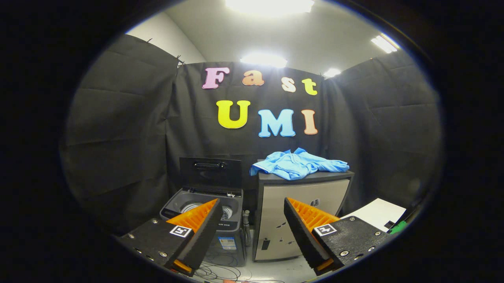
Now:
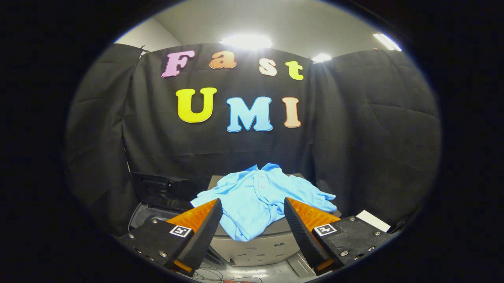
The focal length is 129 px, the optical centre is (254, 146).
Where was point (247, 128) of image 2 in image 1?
[275, 134]
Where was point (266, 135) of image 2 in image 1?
[290, 140]
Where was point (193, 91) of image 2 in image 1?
[231, 102]
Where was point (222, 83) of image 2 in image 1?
[253, 97]
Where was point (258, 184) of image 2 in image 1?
[294, 158]
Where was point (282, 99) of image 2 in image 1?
[302, 111]
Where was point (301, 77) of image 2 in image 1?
[315, 92]
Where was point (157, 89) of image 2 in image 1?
[199, 97]
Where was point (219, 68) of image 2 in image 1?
[251, 85]
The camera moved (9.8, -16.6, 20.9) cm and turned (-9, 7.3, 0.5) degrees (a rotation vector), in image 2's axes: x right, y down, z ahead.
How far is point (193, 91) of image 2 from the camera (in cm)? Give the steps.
Same point in image 1: (231, 102)
Lens distortion: too large to triangulate
Estimated depth: about 83.5 cm
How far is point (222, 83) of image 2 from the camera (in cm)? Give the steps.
Same point in image 1: (253, 97)
Lens distortion: too large to triangulate
Estimated depth: about 88.4 cm
